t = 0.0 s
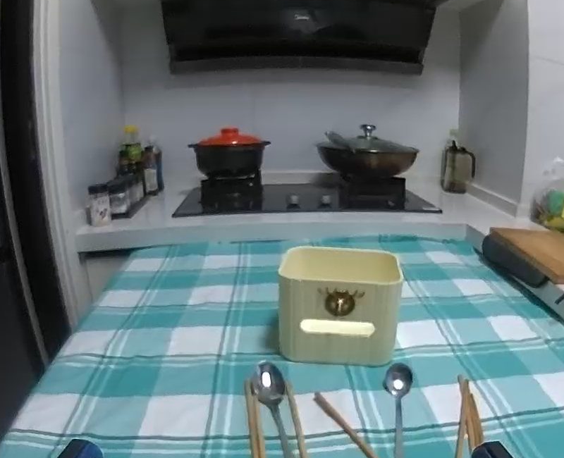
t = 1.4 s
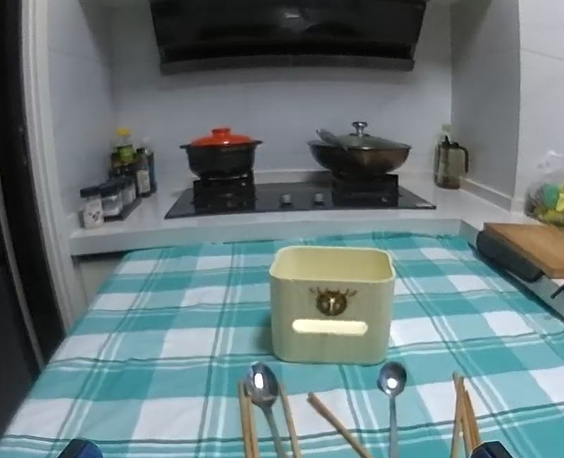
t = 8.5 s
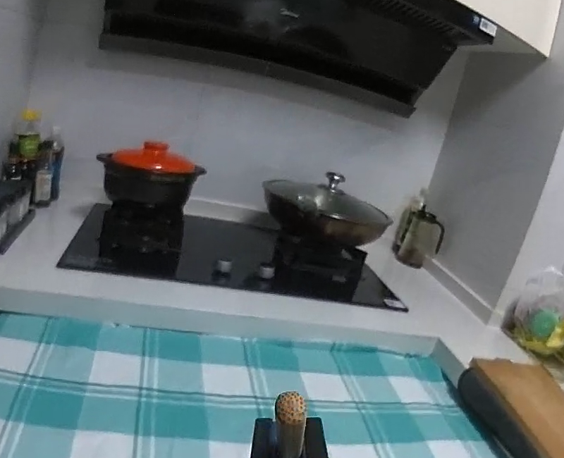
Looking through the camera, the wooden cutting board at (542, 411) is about 623 millimeters away.
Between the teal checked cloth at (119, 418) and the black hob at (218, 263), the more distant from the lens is the black hob.
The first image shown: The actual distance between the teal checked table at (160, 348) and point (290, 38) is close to 1130 millimeters.
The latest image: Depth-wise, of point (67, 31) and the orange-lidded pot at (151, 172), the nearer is the orange-lidded pot at (151, 172).
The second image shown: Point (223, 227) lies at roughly 1059 millimeters from the camera.
